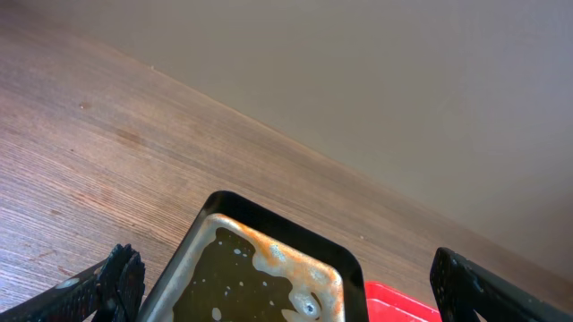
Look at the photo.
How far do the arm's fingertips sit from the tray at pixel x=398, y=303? That's about 331 millimetres.
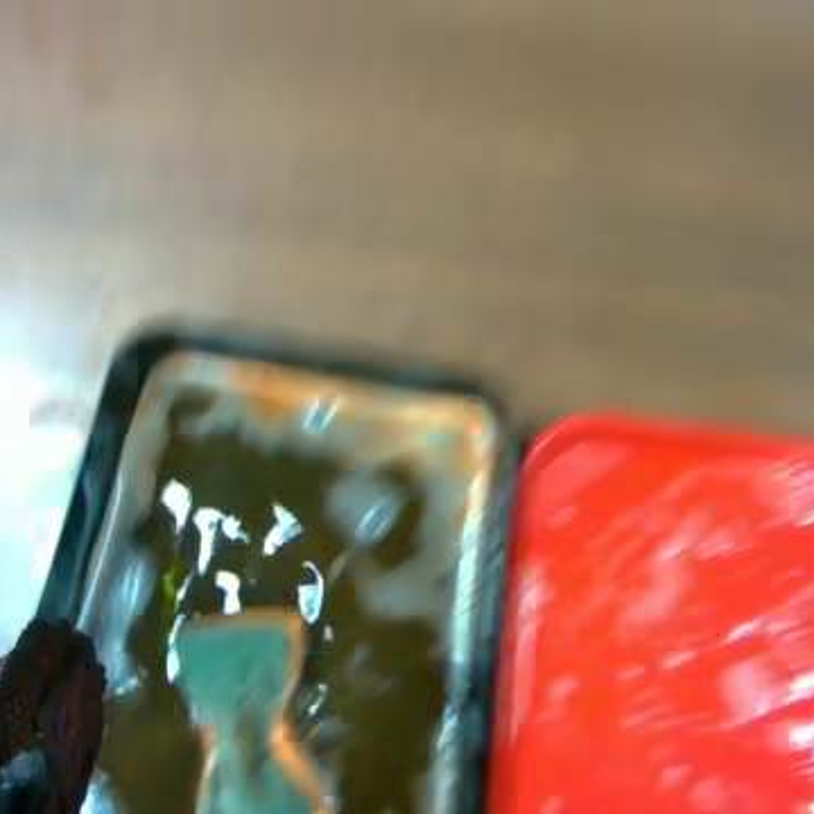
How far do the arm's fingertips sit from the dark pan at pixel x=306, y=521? That's about 264 millimetres.
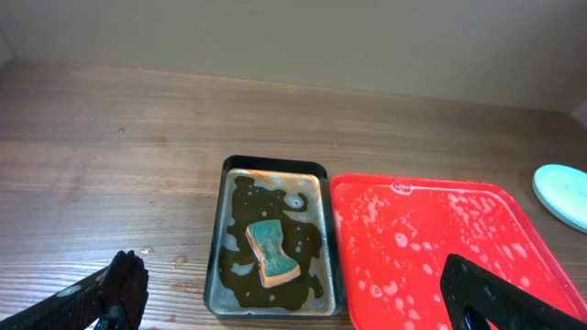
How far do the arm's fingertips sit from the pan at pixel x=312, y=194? That's about 448 millimetres.
